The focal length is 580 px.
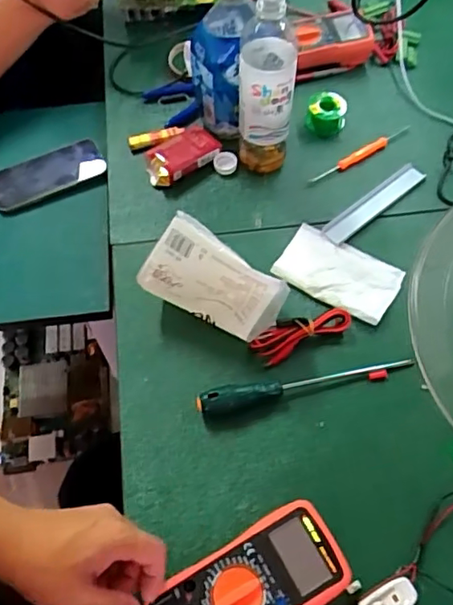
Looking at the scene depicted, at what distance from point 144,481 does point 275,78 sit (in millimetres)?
442

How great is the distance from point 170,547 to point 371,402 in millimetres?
247

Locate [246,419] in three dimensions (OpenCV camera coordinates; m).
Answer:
(0.021, 0.122, 0.603)

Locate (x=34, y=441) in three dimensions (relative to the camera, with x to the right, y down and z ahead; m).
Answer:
(-0.379, 0.275, 1.162)

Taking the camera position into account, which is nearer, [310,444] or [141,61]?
[310,444]

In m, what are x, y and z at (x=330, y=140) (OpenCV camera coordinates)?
(0.142, -0.221, 0.792)

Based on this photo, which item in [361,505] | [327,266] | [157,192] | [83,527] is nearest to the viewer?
[83,527]

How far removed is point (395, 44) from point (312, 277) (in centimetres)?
42.3

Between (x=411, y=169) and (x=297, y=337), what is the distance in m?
0.291

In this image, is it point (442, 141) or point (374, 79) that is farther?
point (374, 79)

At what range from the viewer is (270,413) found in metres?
0.606

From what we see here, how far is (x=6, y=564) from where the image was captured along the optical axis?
408mm

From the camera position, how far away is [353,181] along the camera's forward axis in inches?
29.60

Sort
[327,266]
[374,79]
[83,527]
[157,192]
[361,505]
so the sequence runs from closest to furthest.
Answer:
[83,527] < [361,505] < [327,266] < [157,192] < [374,79]

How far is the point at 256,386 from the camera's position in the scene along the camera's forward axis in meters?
0.588

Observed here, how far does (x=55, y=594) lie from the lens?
415 mm

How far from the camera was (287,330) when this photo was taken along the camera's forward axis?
62.7 cm

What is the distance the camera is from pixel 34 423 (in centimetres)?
119.0

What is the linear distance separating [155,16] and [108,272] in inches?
18.30

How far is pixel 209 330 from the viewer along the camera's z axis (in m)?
0.647

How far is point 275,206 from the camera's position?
733 millimetres

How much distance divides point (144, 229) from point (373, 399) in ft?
1.106

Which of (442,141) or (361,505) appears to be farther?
(442,141)
